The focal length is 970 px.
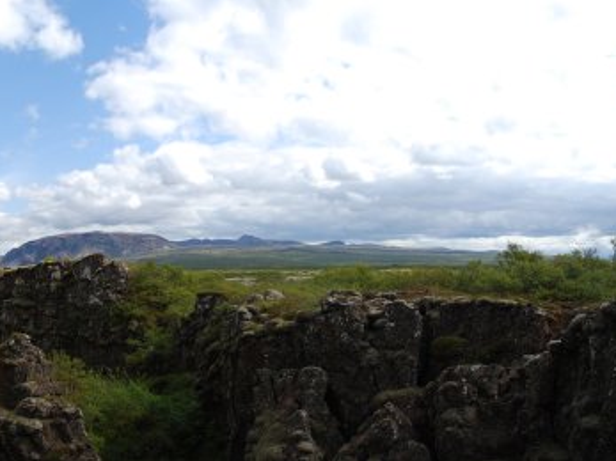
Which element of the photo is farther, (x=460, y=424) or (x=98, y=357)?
(x=98, y=357)

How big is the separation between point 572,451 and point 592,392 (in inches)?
63.2

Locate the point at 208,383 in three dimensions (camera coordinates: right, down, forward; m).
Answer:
(-4.34, 6.70, 42.24)

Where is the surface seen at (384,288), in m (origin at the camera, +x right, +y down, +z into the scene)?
(3.69, 2.80, 47.01)

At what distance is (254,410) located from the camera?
34.0m

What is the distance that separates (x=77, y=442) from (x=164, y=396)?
8308 millimetres

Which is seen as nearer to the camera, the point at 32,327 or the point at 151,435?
the point at 151,435

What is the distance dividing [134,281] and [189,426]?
15.7 metres

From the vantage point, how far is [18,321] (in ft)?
188

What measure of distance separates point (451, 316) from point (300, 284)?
62.8 ft

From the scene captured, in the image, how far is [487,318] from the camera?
112 feet

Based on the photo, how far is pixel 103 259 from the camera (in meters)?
56.8

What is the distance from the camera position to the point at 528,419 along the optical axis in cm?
2686

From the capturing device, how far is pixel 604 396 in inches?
989

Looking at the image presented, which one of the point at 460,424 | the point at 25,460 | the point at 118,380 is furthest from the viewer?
the point at 118,380

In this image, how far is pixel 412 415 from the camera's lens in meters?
29.2

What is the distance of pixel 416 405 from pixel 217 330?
17025 millimetres

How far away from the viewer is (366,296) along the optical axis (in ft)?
129

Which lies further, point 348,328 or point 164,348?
point 164,348

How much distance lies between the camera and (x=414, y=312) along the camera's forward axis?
34353 millimetres

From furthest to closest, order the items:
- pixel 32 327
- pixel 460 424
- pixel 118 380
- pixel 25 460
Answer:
1. pixel 32 327
2. pixel 118 380
3. pixel 25 460
4. pixel 460 424

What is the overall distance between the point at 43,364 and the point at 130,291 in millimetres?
12504

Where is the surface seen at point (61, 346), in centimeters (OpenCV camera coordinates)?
(-1398, 658, 5473)
